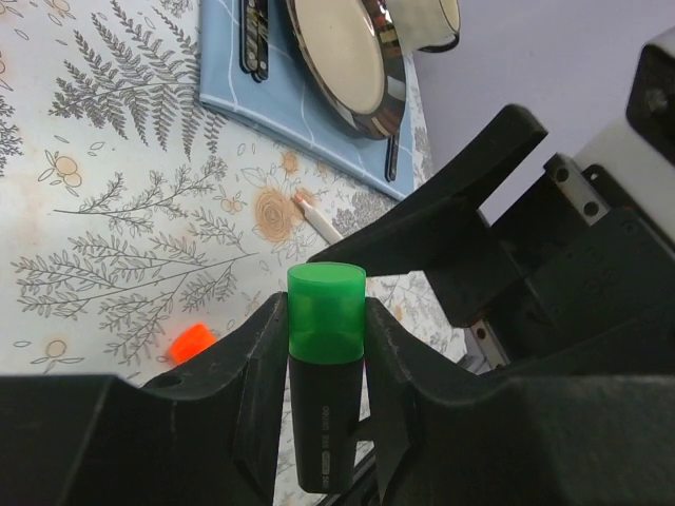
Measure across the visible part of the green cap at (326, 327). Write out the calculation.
Real size ≈ 3.4 cm
Opposite edges: (326, 263), (326, 364)
Size in pixels = 364 - 263 = 101 px
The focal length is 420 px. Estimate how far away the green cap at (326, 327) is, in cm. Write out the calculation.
Depth = focal length · real size / size in pixels = 420 · 3.4 / 101 = 14.1 cm
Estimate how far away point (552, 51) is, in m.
0.564
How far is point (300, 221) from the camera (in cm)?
36.0
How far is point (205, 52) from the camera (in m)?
0.291
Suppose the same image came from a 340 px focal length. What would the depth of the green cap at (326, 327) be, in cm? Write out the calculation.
Depth = focal length · real size / size in pixels = 340 · 3.4 / 101 = 11.4 cm
